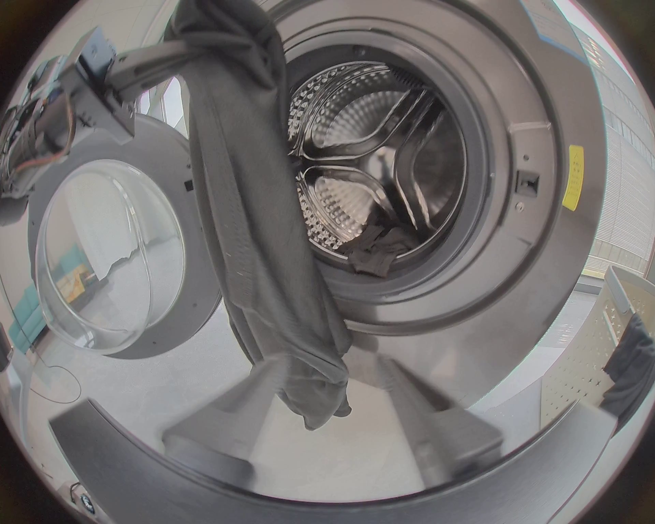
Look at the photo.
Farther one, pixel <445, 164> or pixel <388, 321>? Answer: pixel <445, 164>
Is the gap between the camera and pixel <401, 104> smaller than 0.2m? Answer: No
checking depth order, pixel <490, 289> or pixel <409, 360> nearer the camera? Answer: pixel <490, 289>
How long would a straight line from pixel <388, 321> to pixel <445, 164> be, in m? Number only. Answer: 0.372
